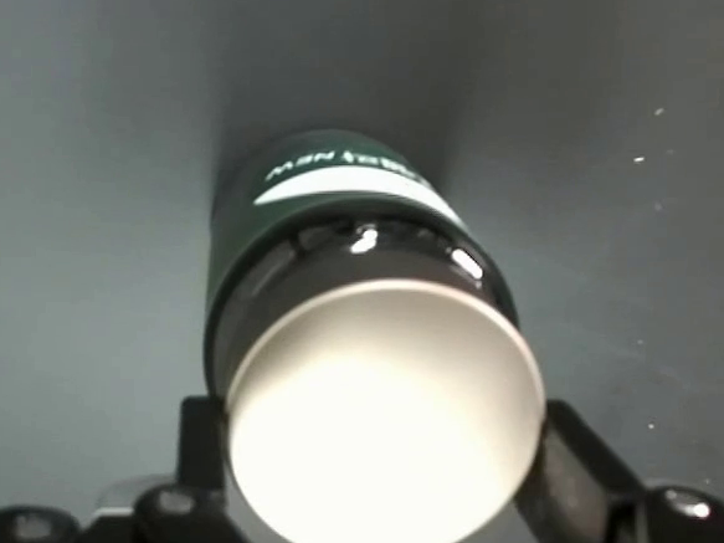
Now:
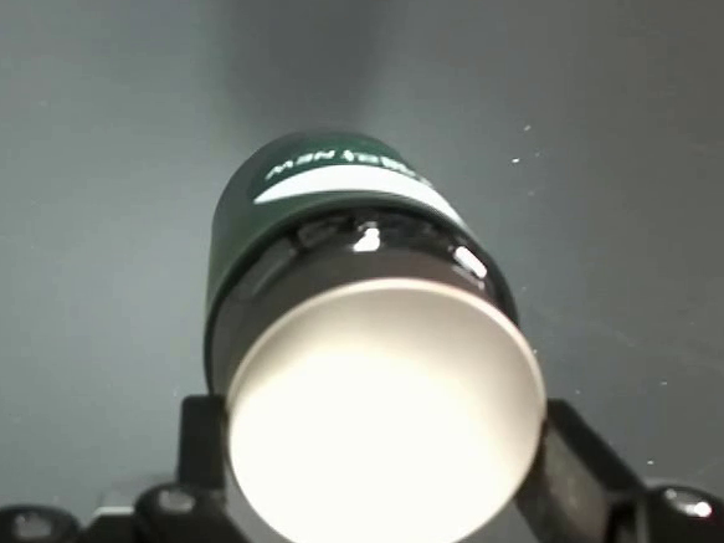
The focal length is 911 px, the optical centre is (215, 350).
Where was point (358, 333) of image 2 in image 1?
moved
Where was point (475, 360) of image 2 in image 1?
moved
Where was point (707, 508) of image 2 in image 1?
on the gripper
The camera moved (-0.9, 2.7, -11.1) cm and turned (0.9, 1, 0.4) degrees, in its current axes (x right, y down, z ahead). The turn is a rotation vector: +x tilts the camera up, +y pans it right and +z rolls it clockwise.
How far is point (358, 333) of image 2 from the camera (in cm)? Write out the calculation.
Match in image 1: it moved, so can't triangulate
Depth ≈ 15.1 cm
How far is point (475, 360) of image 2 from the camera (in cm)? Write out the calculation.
Match in image 1: it moved, so can't triangulate
Depth ≈ 15.3 cm
